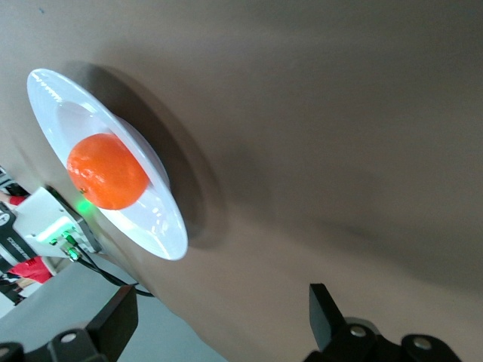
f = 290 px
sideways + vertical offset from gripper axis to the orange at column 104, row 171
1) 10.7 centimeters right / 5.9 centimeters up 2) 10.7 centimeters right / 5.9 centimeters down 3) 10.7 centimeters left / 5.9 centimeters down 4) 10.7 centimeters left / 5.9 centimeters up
4
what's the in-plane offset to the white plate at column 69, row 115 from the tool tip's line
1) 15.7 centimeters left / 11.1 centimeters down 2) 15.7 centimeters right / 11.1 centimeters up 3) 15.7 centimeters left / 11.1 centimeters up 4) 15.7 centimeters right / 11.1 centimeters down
3
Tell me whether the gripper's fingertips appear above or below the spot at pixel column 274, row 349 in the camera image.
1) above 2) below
1
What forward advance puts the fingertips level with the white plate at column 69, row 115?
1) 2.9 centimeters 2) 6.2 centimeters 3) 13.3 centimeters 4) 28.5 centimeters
3
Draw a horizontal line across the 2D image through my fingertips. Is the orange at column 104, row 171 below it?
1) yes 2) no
2
